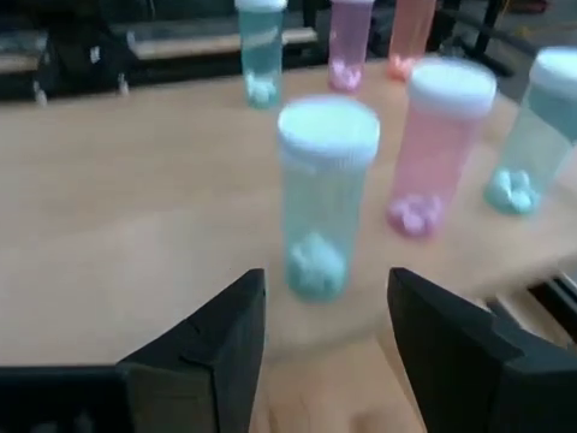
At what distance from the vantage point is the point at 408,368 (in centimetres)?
9.2

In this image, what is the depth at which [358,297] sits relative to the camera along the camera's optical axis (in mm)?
134

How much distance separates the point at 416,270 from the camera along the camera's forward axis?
14.3 cm

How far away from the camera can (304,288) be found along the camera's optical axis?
13.3 centimetres

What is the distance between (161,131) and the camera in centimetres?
21.3

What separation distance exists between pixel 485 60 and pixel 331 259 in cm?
320.5

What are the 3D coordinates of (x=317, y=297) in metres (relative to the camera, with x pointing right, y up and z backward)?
(0.010, -0.028, -0.134)

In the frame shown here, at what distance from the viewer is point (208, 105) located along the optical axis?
235 millimetres

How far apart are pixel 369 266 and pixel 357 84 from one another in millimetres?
149

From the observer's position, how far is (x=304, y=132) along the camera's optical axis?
96mm

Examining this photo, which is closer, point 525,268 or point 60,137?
point 525,268

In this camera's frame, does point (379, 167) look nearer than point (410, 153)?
No

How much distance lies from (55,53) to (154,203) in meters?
0.505

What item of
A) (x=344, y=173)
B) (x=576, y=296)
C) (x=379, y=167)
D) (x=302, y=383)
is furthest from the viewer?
(x=576, y=296)

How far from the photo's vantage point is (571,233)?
0.157 meters

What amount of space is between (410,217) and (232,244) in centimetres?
7.1

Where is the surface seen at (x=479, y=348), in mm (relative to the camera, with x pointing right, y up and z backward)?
(31, -22, -63)

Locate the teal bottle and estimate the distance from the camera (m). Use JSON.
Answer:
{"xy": [322, 197], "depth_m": 0.106}
